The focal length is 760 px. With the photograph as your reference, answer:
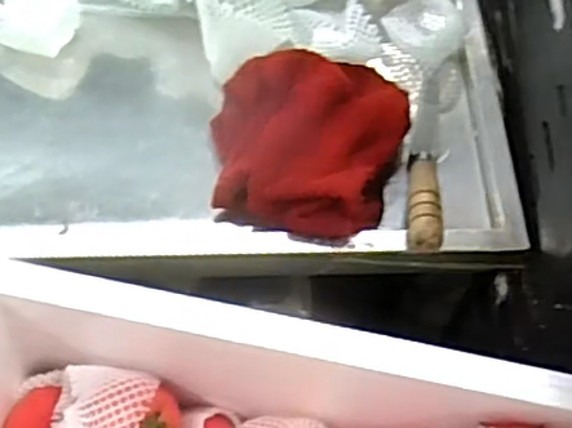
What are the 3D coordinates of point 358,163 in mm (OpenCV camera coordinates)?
(58, -41, 606)

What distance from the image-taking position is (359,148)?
609 millimetres

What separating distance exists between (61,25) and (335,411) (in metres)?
0.429

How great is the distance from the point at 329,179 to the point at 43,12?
12.84 inches

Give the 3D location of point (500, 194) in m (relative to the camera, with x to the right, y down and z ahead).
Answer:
(0.177, -0.017, 0.622)

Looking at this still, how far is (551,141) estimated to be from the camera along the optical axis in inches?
22.24

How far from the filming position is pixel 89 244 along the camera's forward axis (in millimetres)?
601

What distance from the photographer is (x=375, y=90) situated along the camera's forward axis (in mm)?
636

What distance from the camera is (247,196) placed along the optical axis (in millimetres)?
588

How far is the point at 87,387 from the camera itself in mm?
606

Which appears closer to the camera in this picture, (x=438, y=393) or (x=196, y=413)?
(x=438, y=393)

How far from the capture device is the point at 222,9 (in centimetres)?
65.6

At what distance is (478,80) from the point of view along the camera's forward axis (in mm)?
680

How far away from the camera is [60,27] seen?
70.9 cm

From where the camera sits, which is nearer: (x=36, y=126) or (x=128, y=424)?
(x=128, y=424)

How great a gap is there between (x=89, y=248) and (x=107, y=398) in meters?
0.119

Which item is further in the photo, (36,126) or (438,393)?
(36,126)

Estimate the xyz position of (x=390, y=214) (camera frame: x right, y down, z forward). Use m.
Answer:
(0.086, 0.001, 0.624)

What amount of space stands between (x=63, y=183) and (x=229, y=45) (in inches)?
7.33

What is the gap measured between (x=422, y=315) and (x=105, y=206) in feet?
1.096

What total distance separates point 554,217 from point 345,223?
154 millimetres
